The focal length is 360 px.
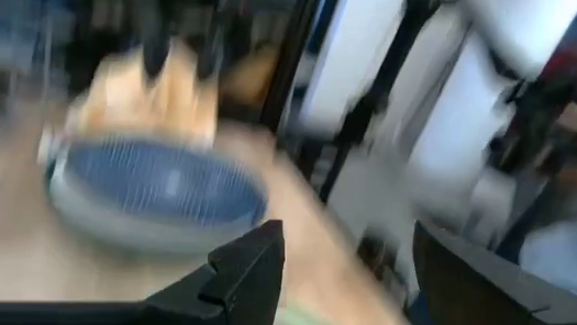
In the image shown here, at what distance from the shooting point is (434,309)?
85 millimetres

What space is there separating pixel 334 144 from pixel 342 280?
0.529 m

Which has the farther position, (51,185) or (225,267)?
(51,185)

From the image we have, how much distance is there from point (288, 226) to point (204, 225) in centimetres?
15.6

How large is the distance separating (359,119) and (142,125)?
563mm

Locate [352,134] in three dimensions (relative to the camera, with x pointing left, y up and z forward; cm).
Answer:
(-16.8, 7.3, 93.2)

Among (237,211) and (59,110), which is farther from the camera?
(59,110)

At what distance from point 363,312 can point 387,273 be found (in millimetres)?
82

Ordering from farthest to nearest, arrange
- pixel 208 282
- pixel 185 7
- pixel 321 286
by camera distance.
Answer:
pixel 321 286 → pixel 185 7 → pixel 208 282

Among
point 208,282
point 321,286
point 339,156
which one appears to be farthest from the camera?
point 339,156

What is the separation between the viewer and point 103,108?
511 mm

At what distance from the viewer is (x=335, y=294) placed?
0.398 m

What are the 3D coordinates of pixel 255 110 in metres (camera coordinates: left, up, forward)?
(0.074, 0.118, 0.820)

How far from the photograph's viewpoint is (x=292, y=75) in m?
0.777

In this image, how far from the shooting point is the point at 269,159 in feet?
2.187

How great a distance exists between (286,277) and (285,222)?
10.8cm

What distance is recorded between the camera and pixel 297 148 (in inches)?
34.21

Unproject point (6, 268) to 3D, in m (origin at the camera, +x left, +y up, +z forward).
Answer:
(0.231, -0.087, 0.298)

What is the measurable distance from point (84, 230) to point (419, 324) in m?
0.377

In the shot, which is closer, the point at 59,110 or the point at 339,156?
the point at 59,110

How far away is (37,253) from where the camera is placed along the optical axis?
0.322m

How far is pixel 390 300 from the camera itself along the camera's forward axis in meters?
0.422

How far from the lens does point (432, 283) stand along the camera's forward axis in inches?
3.40
